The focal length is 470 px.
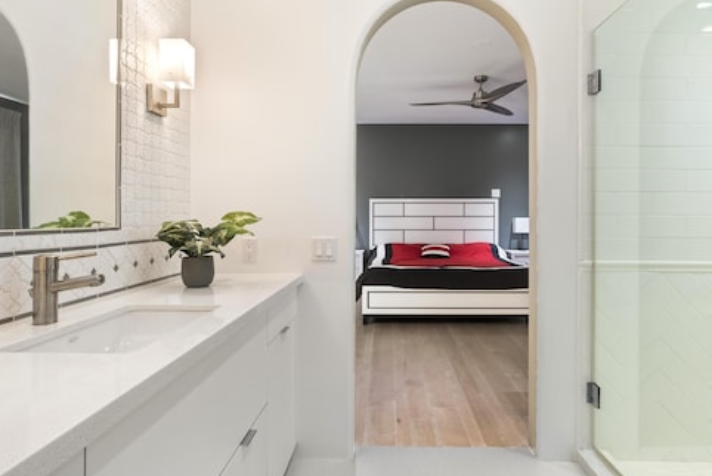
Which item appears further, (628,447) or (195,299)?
(628,447)

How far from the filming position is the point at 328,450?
89.7 inches

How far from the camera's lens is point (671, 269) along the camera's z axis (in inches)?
73.7

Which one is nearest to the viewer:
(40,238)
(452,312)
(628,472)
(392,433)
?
(40,238)

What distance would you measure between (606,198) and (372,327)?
3381mm

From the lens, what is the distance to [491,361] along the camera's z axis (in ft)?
12.6

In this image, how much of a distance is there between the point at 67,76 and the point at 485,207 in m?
6.00

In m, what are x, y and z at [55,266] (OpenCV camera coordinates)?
(-0.77, 0.07, 1.26)

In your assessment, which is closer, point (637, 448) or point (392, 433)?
point (637, 448)

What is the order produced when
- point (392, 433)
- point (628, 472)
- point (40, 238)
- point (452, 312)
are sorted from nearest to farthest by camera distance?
point (40, 238) → point (628, 472) → point (392, 433) → point (452, 312)

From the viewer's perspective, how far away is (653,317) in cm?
196

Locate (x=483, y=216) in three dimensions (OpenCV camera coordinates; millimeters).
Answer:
(1866, -315, 6779)

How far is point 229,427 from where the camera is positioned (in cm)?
128

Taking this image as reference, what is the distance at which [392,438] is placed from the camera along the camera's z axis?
2.49 m

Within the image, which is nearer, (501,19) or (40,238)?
(40,238)

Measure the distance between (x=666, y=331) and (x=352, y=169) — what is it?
1526 millimetres

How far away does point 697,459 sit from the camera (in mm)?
1809

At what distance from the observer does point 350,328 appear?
2297mm

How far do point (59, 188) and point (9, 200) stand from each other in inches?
7.8

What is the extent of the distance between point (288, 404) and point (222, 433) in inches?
34.5

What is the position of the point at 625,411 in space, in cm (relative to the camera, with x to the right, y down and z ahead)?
(119, 76, 206)

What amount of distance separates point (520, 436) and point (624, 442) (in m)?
0.55

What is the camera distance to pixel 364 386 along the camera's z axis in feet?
10.8
